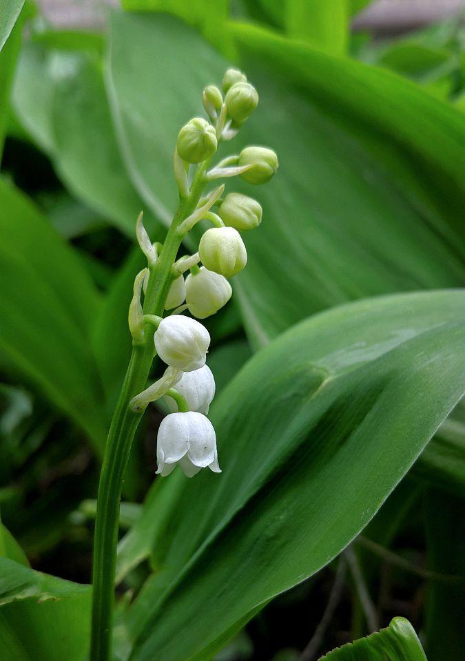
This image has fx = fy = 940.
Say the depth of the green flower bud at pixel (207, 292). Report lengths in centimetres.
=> 12.4cm
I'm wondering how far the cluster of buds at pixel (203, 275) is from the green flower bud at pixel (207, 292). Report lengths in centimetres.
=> 0.2cm
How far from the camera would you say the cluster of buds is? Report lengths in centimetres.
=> 12.4cm
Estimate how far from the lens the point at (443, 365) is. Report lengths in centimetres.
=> 13.7cm
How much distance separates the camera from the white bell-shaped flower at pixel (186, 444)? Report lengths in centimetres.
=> 12.5cm
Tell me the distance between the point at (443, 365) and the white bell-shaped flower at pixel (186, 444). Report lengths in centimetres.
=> 4.0cm
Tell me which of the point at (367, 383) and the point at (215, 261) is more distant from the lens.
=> the point at (367, 383)
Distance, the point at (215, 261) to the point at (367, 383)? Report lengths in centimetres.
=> 3.6cm
